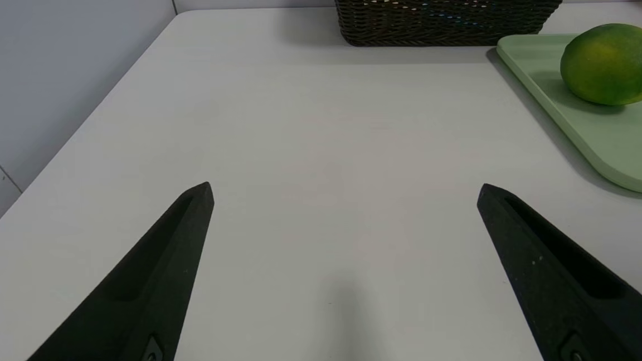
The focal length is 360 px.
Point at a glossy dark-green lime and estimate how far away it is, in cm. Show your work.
Pixel: (614, 64)
Edge pixels: (615, 23), (615, 106)
Size in the image = 106 − 23 = 83 px
True size ≈ 6.9 cm
Distance from the camera = focal length × true size / size in the image = 360 × 6.9 / 83 = 29.9 cm
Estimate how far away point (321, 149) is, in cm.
29.5
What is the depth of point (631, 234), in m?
0.223
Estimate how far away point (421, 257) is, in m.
0.215
